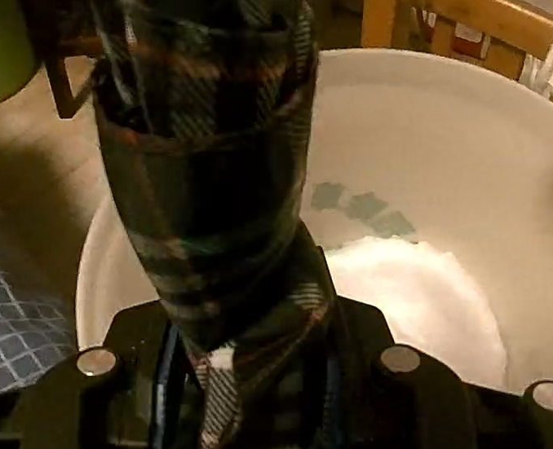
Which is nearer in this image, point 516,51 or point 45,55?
point 516,51

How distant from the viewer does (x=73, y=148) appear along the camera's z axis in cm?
101.4

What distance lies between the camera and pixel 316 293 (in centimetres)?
8.5

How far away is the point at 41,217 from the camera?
36.19 inches

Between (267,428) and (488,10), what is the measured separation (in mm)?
347

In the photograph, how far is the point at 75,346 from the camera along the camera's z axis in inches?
9.27

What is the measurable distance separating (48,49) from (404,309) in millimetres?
965

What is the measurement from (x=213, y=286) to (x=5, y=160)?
111.8cm

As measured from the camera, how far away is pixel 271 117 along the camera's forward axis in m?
0.060

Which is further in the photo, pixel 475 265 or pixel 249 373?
pixel 475 265

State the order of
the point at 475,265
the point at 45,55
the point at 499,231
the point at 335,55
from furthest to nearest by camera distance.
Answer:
the point at 45,55 > the point at 475,265 > the point at 499,231 > the point at 335,55

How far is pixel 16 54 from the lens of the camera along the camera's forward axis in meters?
1.063

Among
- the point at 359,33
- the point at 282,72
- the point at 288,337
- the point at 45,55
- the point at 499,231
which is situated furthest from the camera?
the point at 359,33

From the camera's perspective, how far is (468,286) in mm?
340

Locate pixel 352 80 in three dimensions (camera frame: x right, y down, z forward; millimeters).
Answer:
(42, -77, 261)

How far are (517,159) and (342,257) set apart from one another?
16.3 cm

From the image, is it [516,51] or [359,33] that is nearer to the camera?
[516,51]

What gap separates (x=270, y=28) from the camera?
0.060 metres

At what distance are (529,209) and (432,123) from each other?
0.250 feet

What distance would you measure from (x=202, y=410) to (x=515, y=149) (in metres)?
0.231

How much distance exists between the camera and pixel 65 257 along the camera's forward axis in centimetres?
87.0

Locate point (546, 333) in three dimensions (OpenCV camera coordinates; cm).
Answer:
(16.1, 7.1, 26.5)

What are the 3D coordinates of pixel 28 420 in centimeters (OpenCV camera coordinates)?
(-3.6, 3.1, 6.4)
